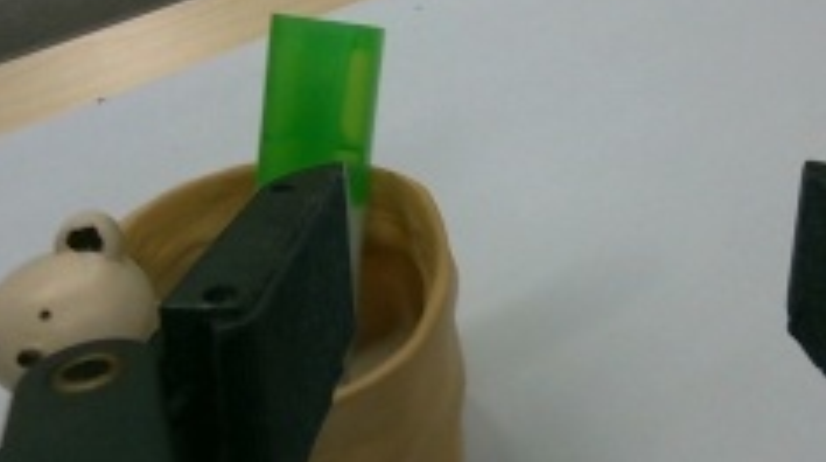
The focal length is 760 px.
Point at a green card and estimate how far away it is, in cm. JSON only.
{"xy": [320, 99], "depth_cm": 16.1}
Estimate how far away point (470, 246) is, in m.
0.26
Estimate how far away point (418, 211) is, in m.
0.17
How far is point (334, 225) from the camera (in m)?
0.09
